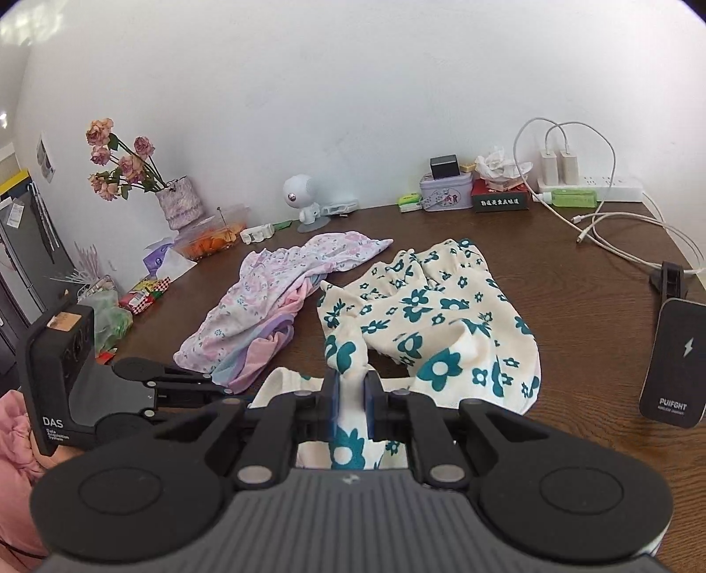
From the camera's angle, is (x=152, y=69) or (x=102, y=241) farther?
(x=102, y=241)

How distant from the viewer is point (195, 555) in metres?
0.03

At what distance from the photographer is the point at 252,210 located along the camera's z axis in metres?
0.94

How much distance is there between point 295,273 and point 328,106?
43.1cm

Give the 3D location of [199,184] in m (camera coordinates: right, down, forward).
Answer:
(-0.508, -0.381, 0.963)

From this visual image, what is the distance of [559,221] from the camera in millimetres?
460

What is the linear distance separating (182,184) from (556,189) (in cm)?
102.7

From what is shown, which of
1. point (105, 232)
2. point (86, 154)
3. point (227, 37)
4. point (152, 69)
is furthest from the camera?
point (105, 232)

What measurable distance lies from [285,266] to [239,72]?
577mm

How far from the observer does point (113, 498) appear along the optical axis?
0.04 m

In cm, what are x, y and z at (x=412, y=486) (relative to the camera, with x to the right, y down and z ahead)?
(1.1, 3.4, 5.2)

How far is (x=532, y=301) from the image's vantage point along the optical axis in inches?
13.38

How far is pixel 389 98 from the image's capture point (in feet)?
1.95

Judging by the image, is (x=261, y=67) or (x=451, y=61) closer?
(x=451, y=61)

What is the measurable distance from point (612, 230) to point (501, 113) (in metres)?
0.31

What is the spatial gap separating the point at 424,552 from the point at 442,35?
2.316ft

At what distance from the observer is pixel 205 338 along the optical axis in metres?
0.41

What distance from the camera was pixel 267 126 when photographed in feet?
2.45

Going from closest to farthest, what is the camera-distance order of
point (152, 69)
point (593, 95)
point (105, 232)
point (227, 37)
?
point (593, 95)
point (227, 37)
point (152, 69)
point (105, 232)

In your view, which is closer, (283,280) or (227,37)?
(283,280)

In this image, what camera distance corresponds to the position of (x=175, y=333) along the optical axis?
1.833 feet

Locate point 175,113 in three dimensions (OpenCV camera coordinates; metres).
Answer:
(-0.562, -0.592, 0.817)

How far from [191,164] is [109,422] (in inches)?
39.32
